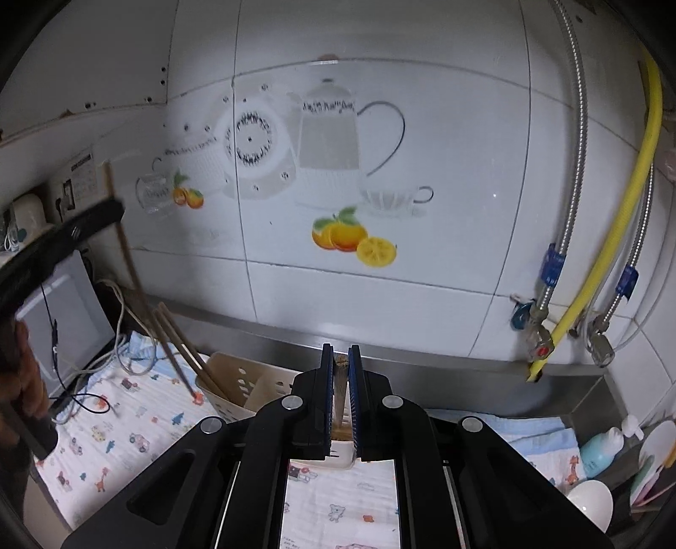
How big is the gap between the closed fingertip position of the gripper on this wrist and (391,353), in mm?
242

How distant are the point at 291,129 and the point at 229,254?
7.53 inches

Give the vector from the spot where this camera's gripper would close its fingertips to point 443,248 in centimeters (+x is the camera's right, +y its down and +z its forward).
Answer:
(11.7, -8.0, 14.0)

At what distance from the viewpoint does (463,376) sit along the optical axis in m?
0.329

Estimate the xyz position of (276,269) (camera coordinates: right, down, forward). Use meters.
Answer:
(-0.080, -0.024, 0.339)

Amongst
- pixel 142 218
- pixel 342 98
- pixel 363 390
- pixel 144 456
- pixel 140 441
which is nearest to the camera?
pixel 363 390

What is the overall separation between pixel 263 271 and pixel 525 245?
335 millimetres

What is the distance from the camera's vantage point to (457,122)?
19.7cm

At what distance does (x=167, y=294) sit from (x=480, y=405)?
1.980 feet

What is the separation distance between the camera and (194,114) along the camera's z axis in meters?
0.245

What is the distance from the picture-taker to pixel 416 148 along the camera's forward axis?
0.223 m

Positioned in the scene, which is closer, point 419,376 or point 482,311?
point 482,311

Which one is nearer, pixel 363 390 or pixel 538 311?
pixel 363 390

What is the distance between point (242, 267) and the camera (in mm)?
352

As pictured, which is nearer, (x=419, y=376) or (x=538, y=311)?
(x=538, y=311)

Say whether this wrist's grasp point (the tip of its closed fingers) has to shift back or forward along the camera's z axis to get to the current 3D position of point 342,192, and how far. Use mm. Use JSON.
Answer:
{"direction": "forward", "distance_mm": 138}

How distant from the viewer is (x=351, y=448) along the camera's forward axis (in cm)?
26.1

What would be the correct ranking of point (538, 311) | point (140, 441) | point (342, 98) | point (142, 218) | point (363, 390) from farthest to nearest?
point (142, 218)
point (140, 441)
point (538, 311)
point (342, 98)
point (363, 390)

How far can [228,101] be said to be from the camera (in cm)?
23.2

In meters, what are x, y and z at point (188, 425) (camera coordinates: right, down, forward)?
(-0.244, 0.227, 0.333)

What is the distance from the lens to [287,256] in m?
0.325

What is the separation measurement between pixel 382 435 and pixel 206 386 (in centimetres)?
26.8

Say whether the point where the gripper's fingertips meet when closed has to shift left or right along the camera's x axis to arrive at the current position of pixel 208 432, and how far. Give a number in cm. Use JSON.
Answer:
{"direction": "left", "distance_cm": 3.9}

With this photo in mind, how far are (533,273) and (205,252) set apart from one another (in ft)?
1.484

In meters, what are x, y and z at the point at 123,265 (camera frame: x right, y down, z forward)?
(-0.483, -0.050, 0.439)

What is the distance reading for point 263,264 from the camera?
0.340 meters

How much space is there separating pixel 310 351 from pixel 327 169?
0.811 feet
